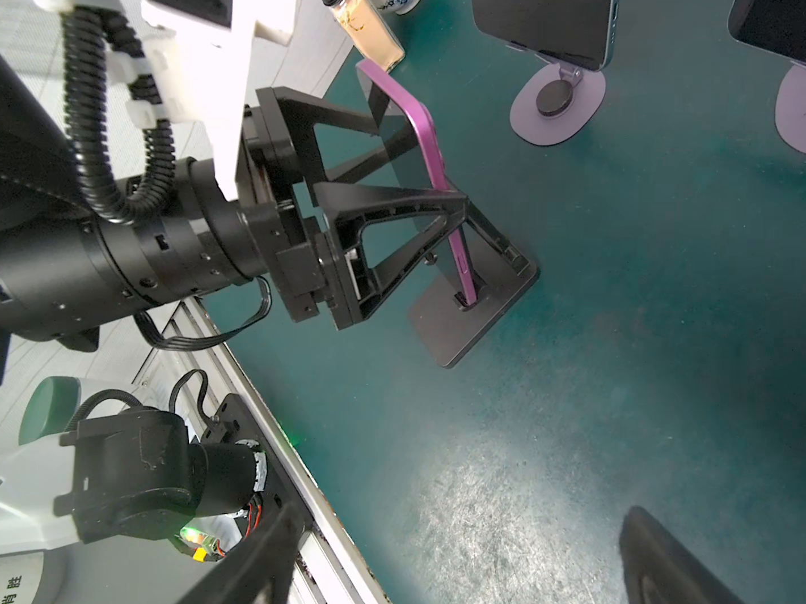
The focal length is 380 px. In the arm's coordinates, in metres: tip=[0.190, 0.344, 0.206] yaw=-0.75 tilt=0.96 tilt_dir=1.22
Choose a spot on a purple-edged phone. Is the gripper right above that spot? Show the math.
Purple-edged phone: pixel (399, 110)
Spot straight below the gripper: (599, 496)
Offset right in the picture ≈ -0.033 m
Offset up in the picture ≈ 0.155 m
Picture right, in the arm's axes = (cos(yaw), sin(yaw)) = (cos(-0.75), sin(-0.75)) = (0.732, -0.682)
Picture up, in the arm's axes = (-sin(yaw), cos(yaw)) = (0.682, 0.732)
Move = offset right × picture right + offset up × picture up = -0.033 × (0.732, -0.682) + 0.155 × (0.682, 0.732) = (0.082, 0.136) m
New position = tip + move = (0.190, 0.344) + (0.082, 0.136) = (0.272, 0.480) m
Distance to move = √(0.082² + 0.136²) = 0.159 m
Lined up (within 0.02 m)? 0.159 ≥ 0.02, so no
